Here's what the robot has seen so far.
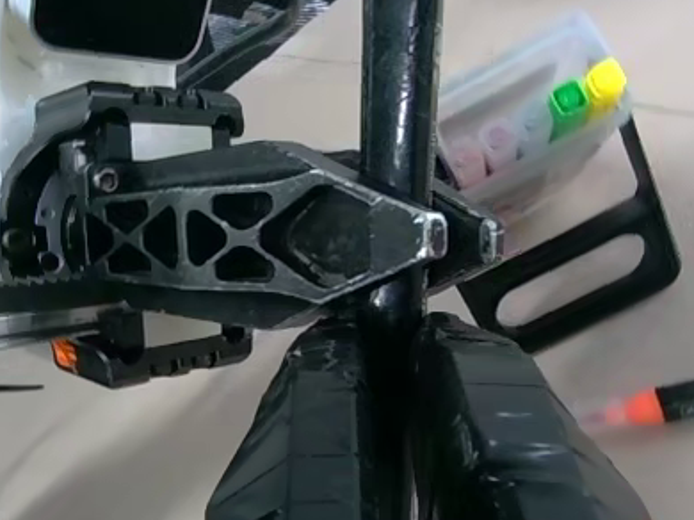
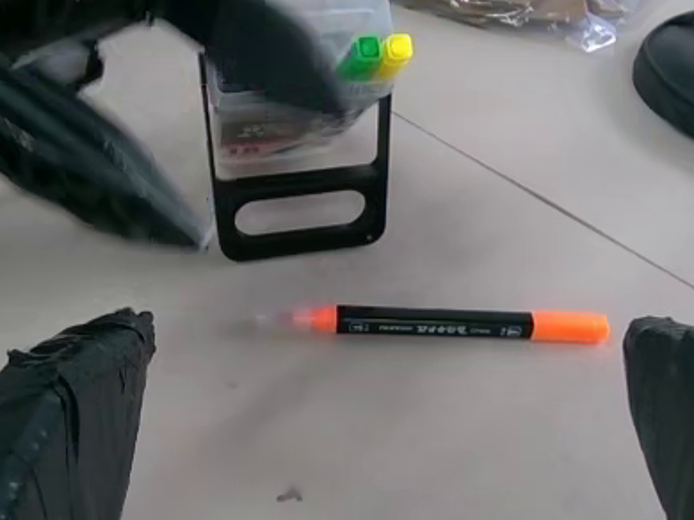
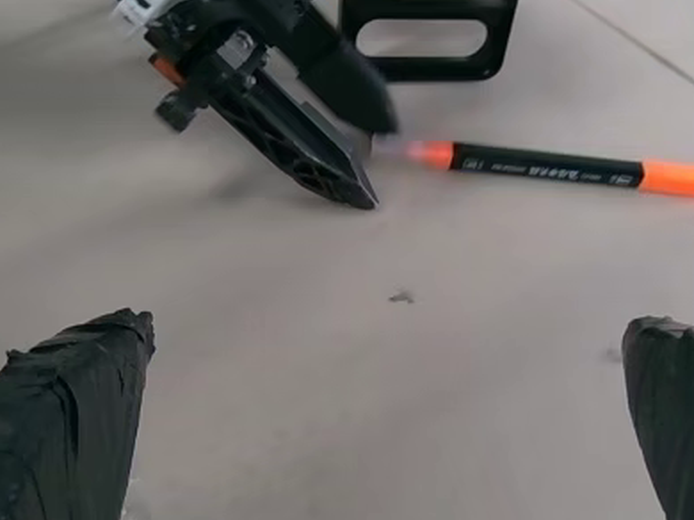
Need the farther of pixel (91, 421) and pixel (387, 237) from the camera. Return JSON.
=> {"value": "pixel (387, 237)"}
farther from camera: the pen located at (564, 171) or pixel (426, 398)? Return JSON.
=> {"value": "pen located at (564, 171)"}
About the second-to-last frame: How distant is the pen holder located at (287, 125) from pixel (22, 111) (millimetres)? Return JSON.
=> {"value_mm": 118}
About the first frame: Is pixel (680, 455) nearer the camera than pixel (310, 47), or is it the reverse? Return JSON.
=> {"value": "pixel (680, 455)"}
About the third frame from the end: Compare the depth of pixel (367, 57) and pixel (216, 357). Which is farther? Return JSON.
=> {"value": "pixel (216, 357)"}
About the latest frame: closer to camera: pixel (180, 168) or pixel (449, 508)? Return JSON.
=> {"value": "pixel (449, 508)"}
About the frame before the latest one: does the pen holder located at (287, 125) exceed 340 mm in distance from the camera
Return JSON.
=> {"value": false}
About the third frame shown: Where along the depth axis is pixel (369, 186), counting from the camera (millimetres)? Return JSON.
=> {"value_mm": 255}
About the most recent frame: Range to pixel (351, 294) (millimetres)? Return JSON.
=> {"value_mm": 232}
